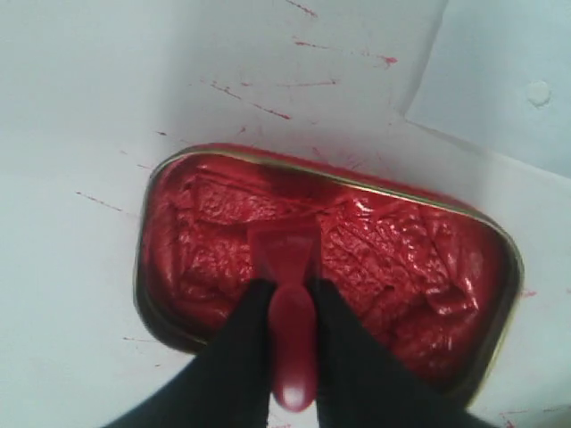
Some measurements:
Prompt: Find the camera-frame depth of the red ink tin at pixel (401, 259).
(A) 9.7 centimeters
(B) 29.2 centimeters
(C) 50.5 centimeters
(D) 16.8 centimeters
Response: (D)

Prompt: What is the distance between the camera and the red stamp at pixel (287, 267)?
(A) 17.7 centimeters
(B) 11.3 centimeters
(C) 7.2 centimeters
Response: (B)

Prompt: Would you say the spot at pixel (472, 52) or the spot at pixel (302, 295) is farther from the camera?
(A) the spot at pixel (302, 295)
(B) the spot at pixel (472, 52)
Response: (B)

